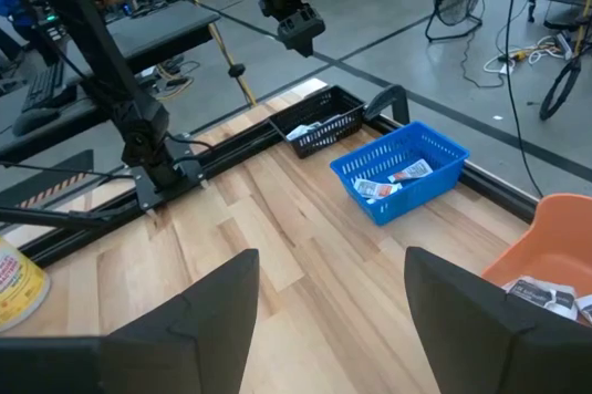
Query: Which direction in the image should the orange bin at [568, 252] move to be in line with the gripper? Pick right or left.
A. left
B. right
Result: A
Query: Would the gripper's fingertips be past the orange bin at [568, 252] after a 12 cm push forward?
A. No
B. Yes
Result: A
